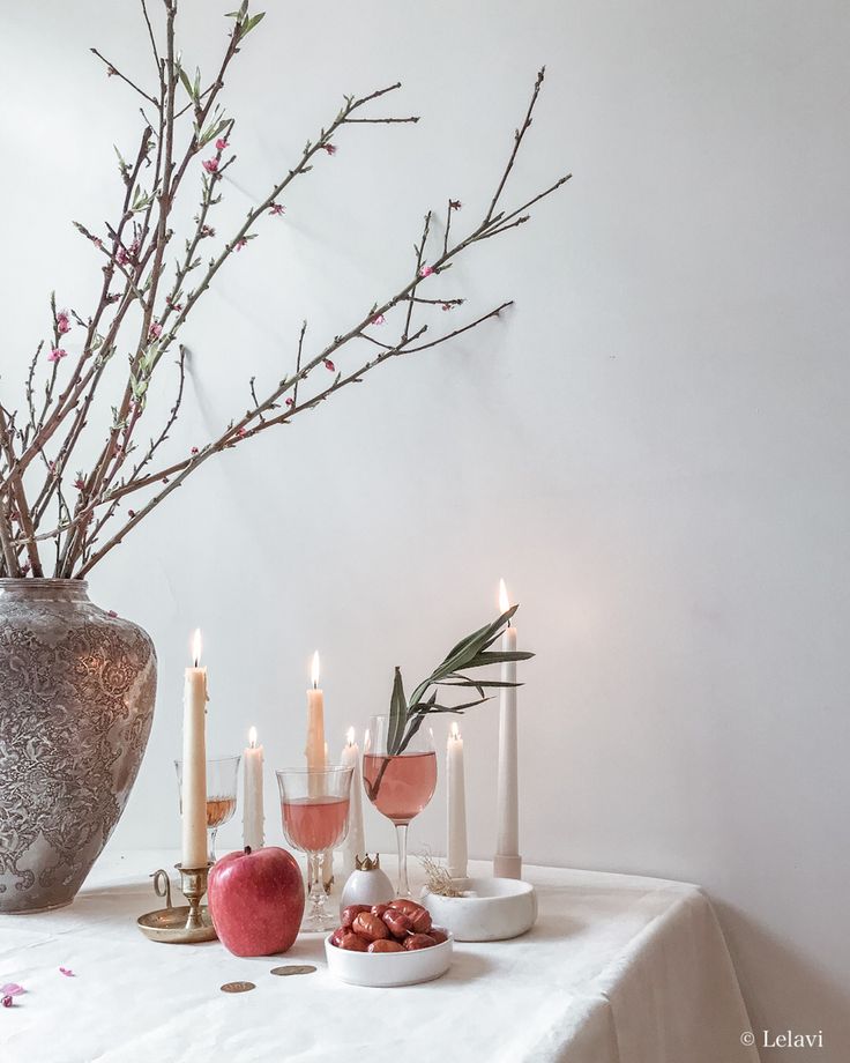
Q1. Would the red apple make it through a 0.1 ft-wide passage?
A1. No

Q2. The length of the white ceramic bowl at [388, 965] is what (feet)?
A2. Roughly 0.3 ft at its longest.

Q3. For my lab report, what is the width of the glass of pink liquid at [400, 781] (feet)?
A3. Probably around 0.2 ft.

